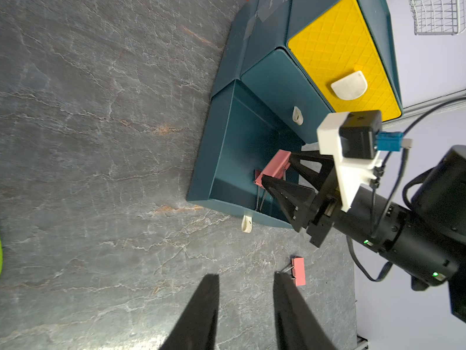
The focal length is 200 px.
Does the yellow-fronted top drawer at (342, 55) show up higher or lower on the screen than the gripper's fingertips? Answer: higher
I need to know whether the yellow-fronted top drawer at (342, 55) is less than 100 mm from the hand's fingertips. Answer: nope
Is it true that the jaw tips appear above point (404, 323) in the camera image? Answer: yep
